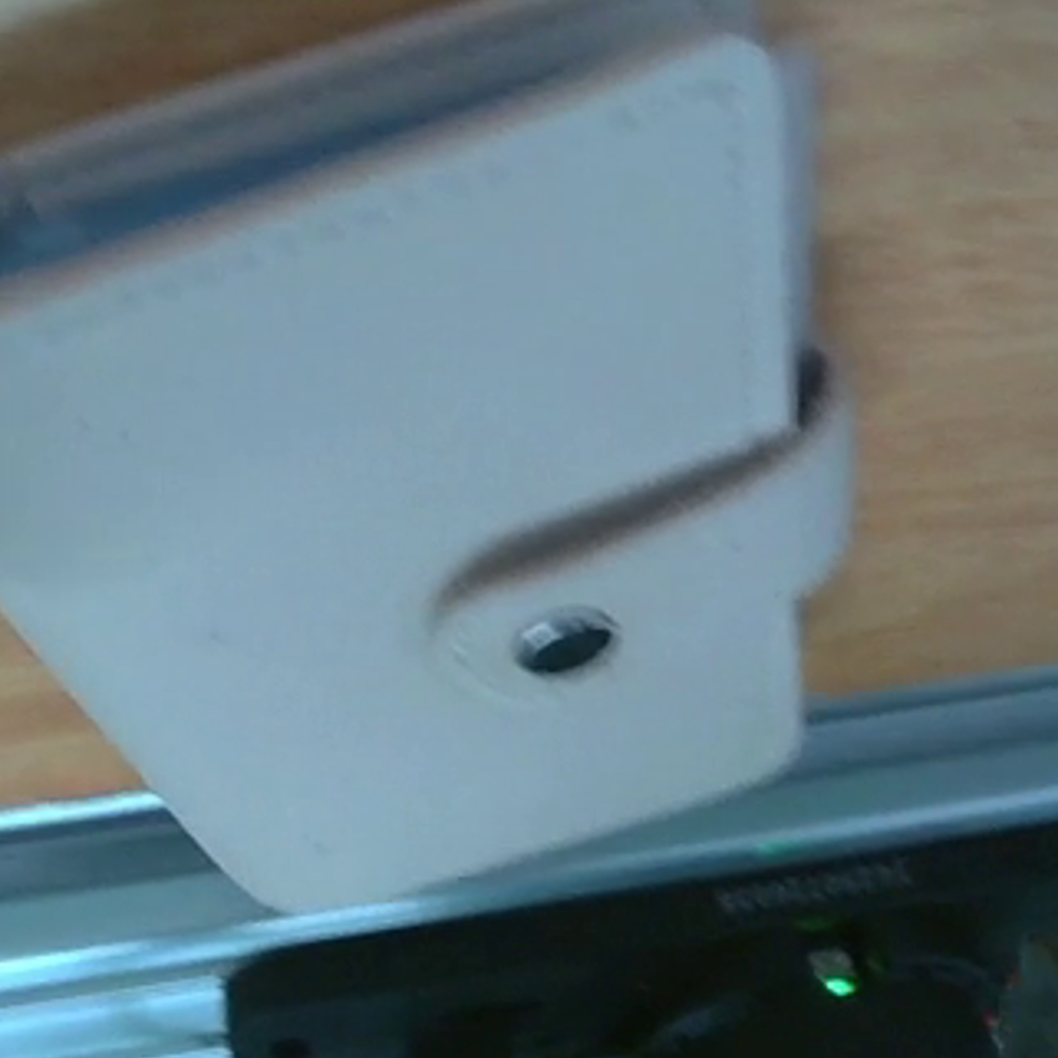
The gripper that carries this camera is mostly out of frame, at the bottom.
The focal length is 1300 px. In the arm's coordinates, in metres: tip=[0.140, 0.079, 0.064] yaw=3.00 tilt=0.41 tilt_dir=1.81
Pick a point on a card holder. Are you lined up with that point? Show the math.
Card holder: at (374, 364)
Spot straight below the gripper: (340, 616)
Error right in the image: about 0.004 m
Error up in the image: about 0.028 m
Image right, in the arm's axes = (cos(yaw), sin(yaw)) = (cos(3.00), sin(3.00)) = (-0.990, 0.141)
Image up, in the arm's axes = (-sin(yaw), cos(yaw)) = (-0.141, -0.990)
Move = error right * image right + error up * image up = 0.004 * (-0.990, 0.141) + 0.028 * (-0.141, -0.990) = (-0.008, -0.027) m
Target = tip + move = (0.140, 0.079) + (-0.008, -0.027) = (0.132, 0.052) m
Distance to move = sqrt((-0.008)^2 + (-0.027)^2) = 0.028 m
Lined up (within 0.02 m)? 0.028 >= 0.02, so no
